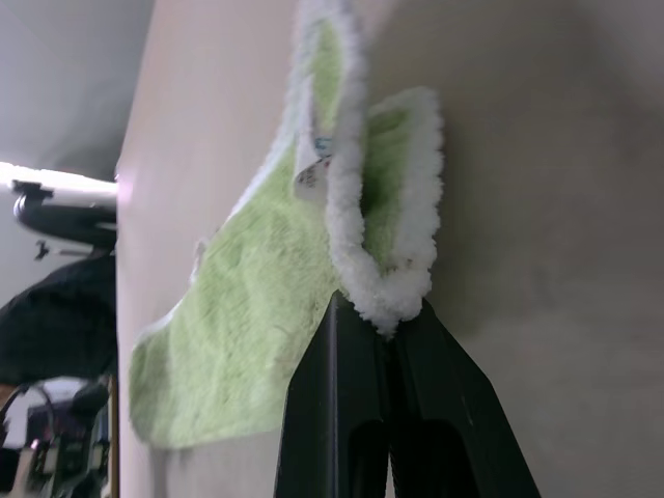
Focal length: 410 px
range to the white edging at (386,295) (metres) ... 0.07
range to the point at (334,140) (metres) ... 0.09
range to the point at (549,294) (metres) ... 0.10
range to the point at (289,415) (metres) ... 0.06
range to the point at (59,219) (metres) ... 0.96
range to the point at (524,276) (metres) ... 0.10
